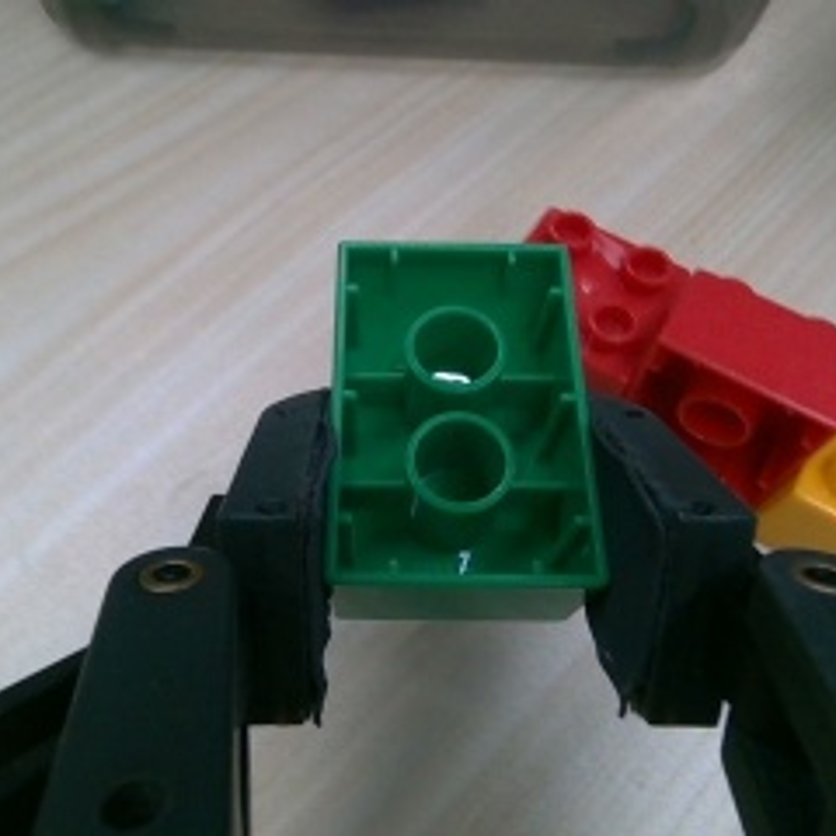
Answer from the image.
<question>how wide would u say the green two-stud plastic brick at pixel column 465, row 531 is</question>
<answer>My estimate is 3.1 cm.</answer>
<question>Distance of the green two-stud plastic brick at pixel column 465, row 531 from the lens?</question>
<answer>9.1 cm from the camera.</answer>
